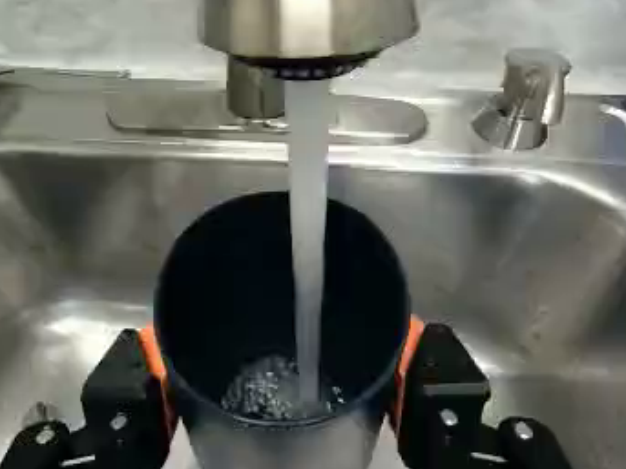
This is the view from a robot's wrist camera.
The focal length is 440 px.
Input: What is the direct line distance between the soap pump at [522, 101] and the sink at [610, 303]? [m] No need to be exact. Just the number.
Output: 0.15
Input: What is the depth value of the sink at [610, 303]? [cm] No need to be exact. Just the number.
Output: 31
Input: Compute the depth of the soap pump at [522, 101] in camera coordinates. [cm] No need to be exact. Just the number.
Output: 31
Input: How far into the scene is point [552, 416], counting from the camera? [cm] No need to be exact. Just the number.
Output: 37
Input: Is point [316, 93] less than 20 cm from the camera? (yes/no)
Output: Yes.
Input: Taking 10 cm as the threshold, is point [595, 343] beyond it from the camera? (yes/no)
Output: Yes.
